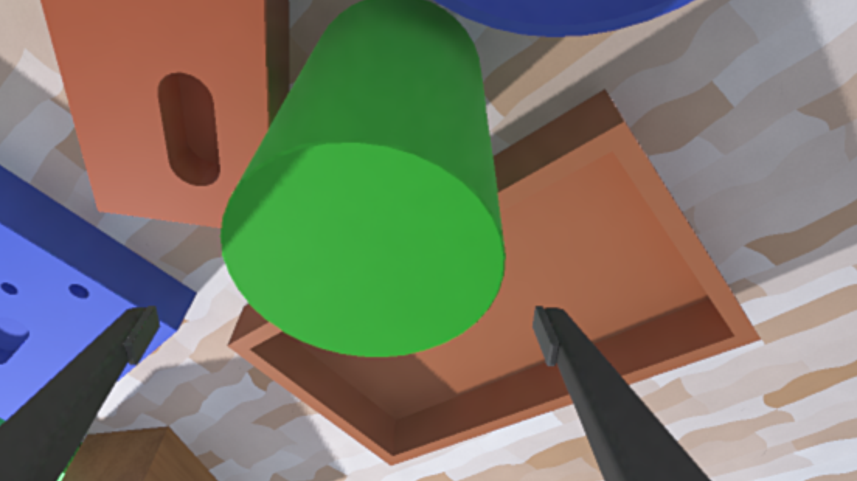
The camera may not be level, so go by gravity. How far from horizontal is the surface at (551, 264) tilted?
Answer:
approximately 0 degrees
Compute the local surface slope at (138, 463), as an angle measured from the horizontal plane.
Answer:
approximately 90 degrees
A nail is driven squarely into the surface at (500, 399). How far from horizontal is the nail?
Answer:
approximately 0 degrees
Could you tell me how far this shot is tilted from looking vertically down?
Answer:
approximately 39 degrees
